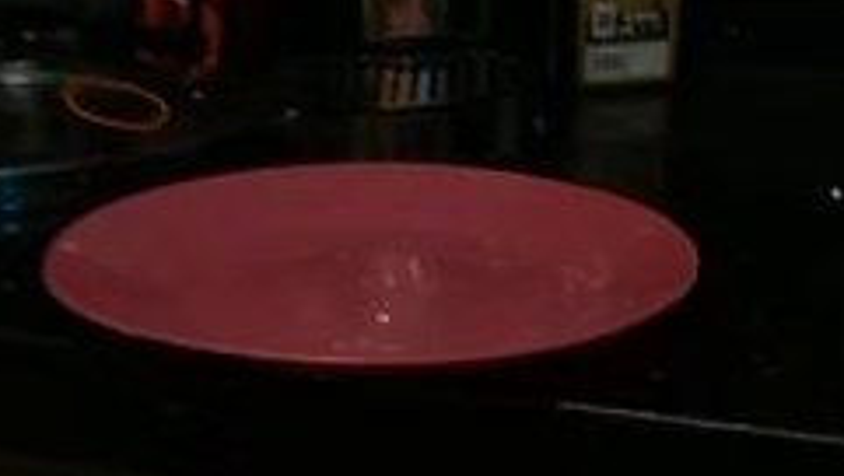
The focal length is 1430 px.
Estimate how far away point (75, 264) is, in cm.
46.2
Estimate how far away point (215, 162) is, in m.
0.64
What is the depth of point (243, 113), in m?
0.67
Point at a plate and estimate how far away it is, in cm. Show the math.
Position in the image: (320, 264)
Endpoints: (47, 266), (695, 266)
Size in pixels = 695 - 47 = 648 px
True size ≈ 20.8 cm
Distance = focal length * true size / size in pixels = 1430 * 20.8 / 648 = 45.9 cm
